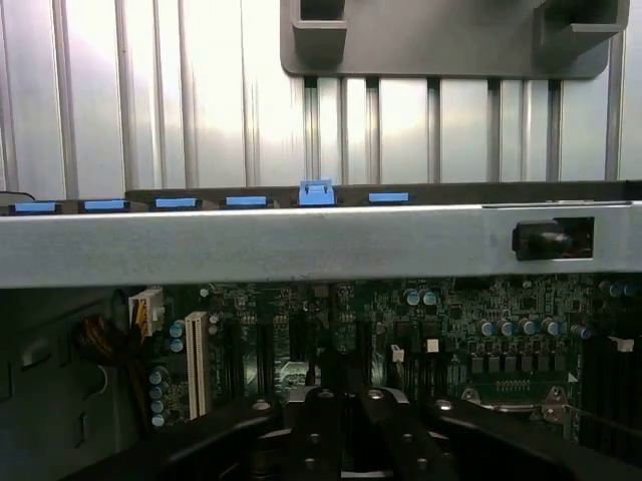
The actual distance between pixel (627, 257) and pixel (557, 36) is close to 0.193 meters.
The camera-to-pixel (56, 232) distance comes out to 0.091 meters.
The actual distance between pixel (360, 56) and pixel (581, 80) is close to 0.145 meters.
